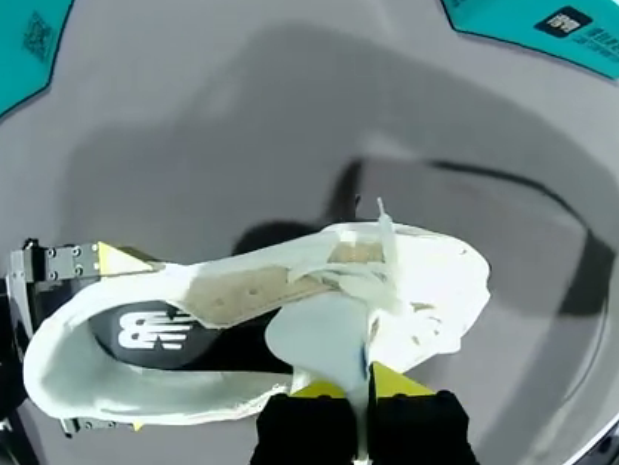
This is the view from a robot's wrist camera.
What depth does the camera see the insole at pixel [157, 332] at, in inches? Leave out the unit.
6.8
Estimate the true distance between the insole at pixel [157, 332] and the point at [319, 67]. Use inches. Leave out the unit.
8.8
how far between the point at [482, 286] and the point at [338, 42]
Use inches. Leave out the unit.
8.8
Can you tell if the point at [338, 42] is closer to the camera than the point at [596, 419]? Write 1 for yes and 0 for no.
1
When you look at this photo, can you tell me which of the two, the point at [482, 286] or the point at [607, 286], is positioned farther away from the camera that took it?
point at [607, 286]
Depth reading at the point at [319, 67], in inches? Leave out the unit.
9.0
